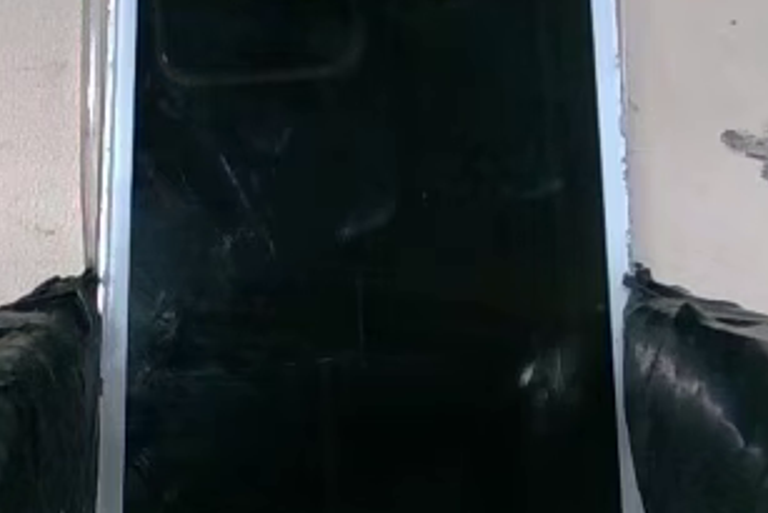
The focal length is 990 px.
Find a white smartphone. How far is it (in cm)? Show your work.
Position in the image: (366, 491)
Edges: (99, 183), (621, 172)
Size in pixels = sqrt((621 - 99)**2 + (183 - 172)**2) = 522 px
Actual size ~ 5.5 cm
Depth = focal length * actual size / size in pixels = 990 * 5.5 / 522 = 10.4 cm
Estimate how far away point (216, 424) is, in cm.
9.7
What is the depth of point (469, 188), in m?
0.102
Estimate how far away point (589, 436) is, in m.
0.098
